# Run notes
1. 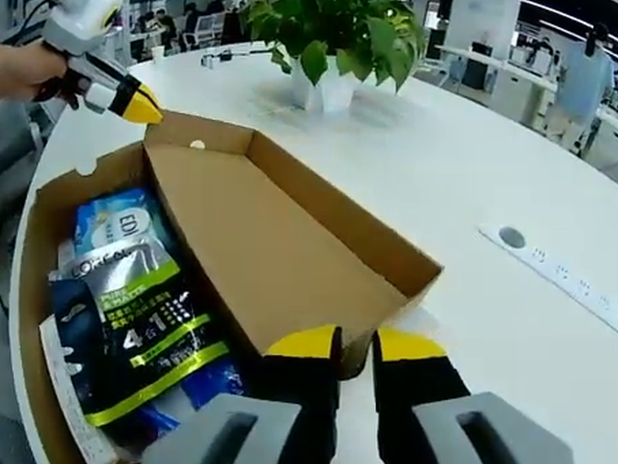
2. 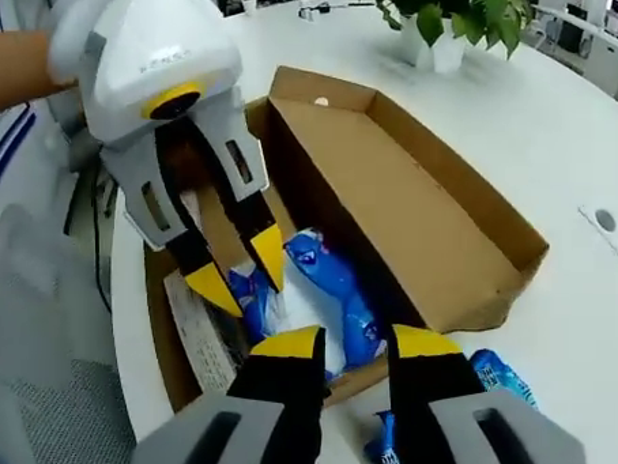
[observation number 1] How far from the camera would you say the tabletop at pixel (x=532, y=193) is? 378 mm
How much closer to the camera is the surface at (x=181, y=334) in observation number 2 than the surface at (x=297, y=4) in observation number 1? 183 mm
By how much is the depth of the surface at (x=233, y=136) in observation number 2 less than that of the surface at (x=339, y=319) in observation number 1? 31 mm
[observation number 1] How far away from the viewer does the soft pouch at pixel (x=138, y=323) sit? 160 mm
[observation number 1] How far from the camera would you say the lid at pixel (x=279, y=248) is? 227 mm
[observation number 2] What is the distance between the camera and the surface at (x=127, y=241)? 327 mm
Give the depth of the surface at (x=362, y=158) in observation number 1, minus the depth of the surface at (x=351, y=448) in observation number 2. 258 mm
